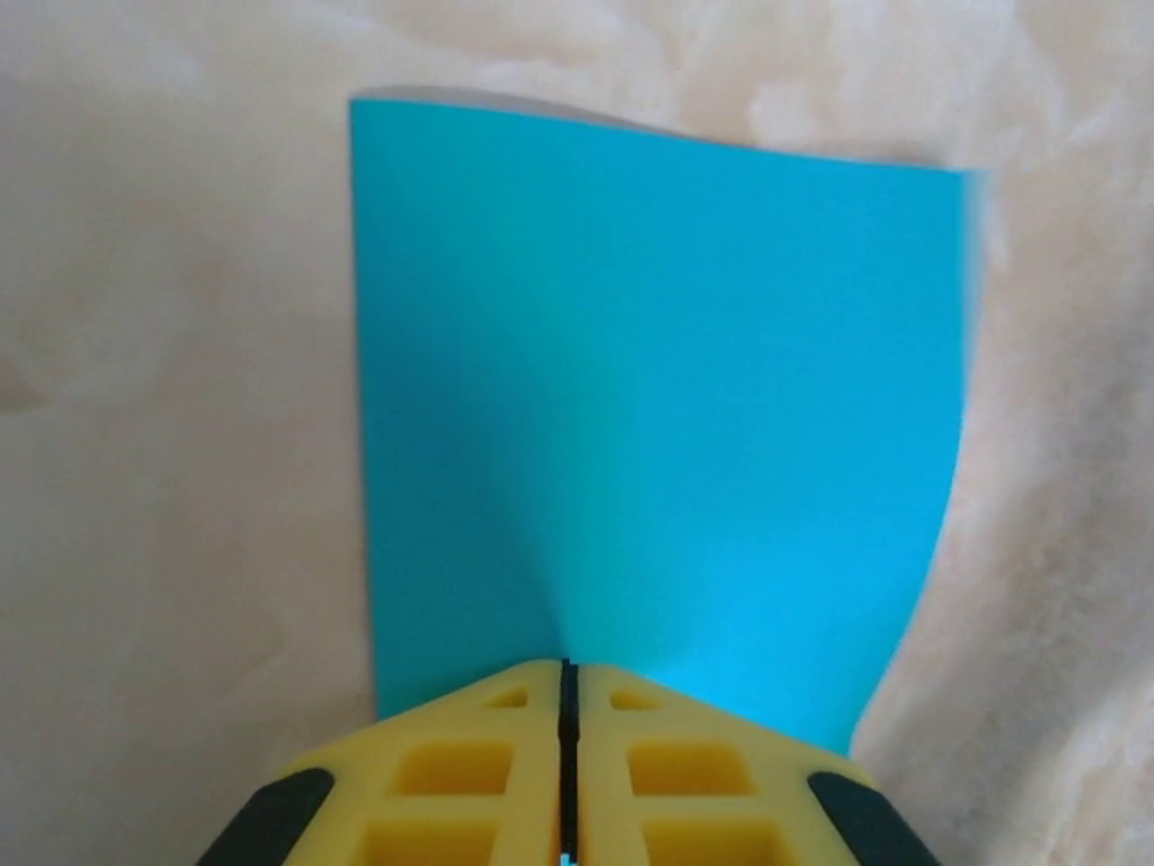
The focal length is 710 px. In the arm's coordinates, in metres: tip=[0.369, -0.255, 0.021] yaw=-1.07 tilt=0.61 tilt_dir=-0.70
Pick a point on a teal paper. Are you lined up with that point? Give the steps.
Teal paper: pixel (662, 359)
Spot straight below the gripper: (549, 678)
Offset right in the image ≈ 0.017 m
Offset up in the image ≈ 0.043 m
Image right, in the arm's axes = (cos(yaw), sin(yaw)) = (cos(-1.07), sin(-1.07)) = (0.480, -0.877)
Image up, in the arm's axes = (-sin(yaw), cos(yaw)) = (0.877, 0.480)
Move = offset right · image right + offset up · image up = 0.017 · (0.480, -0.877) + 0.043 · (0.877, 0.480) = (0.046, 0.006) m
Goal = tip + move = (0.369, -0.255) + (0.046, 0.006) = (0.415, -0.249) m
Distance to move = √(0.046² + 0.006²) = 0.046 m
Lined up (within 0.02 m)? 0.046 ≥ 0.02, so no
